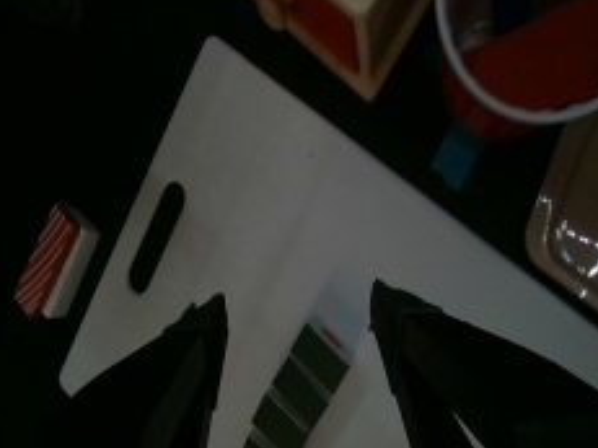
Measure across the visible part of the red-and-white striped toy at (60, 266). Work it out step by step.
Actual span ≈ 4.7 cm
Opposite edges: (31, 253), (80, 275)
Span in pixels = √((80 − 31)² + (275 − 253)²) = 54 px
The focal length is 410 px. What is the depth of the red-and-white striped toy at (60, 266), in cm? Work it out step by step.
Depth = focal length × actual span / span in pixels = 410 × 4.7 / 54 = 35.7 cm
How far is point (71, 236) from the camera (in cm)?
35.8
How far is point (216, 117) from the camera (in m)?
0.359
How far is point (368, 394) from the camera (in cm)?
31.8
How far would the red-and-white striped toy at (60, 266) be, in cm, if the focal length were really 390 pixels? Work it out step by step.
Depth = focal length × actual span / span in pixels = 390 × 4.7 / 54 = 33.9 cm
